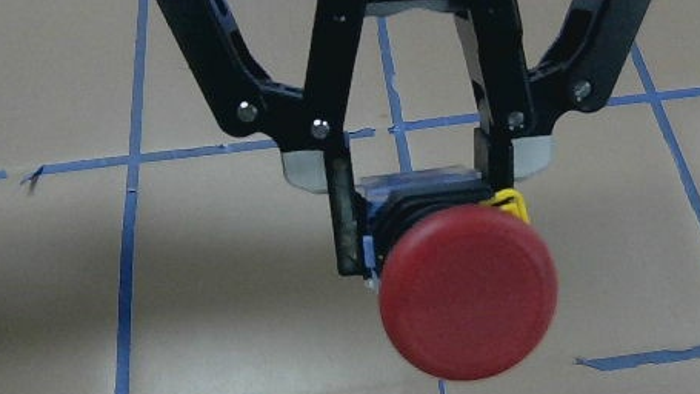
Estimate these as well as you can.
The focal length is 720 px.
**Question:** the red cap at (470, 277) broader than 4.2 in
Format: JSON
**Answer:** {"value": false}

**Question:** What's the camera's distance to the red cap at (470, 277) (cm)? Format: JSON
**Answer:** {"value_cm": 18.2}

